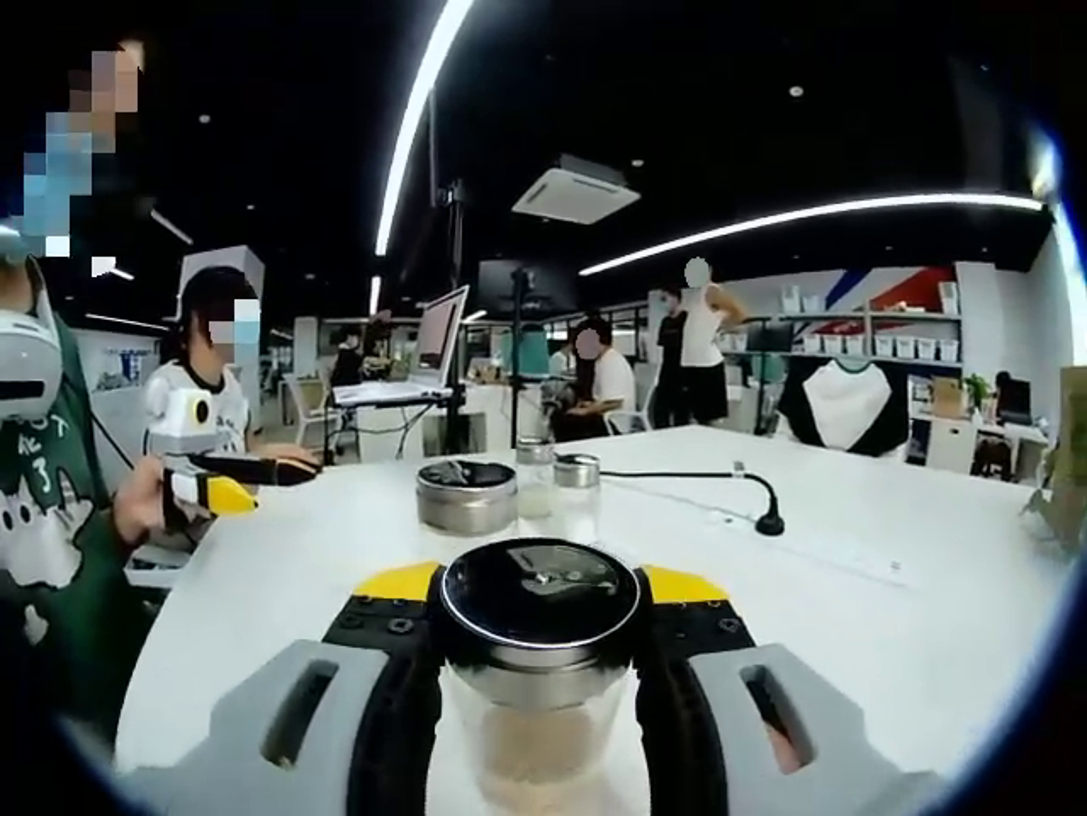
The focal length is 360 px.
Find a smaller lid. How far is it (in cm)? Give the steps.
Location: (574, 468)
Endpoints: (554, 470), (598, 470)
Size in the image = 598 - 554 = 44 px
Real size ≈ 4.2 cm
Distance = focal length × real size / size in the image = 360 × 4.2 / 44 = 34.4 cm
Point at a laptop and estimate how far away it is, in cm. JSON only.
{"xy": [435, 361], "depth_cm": 84.8}
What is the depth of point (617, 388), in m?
2.271
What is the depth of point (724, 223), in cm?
328.4
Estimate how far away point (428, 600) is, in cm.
7.8
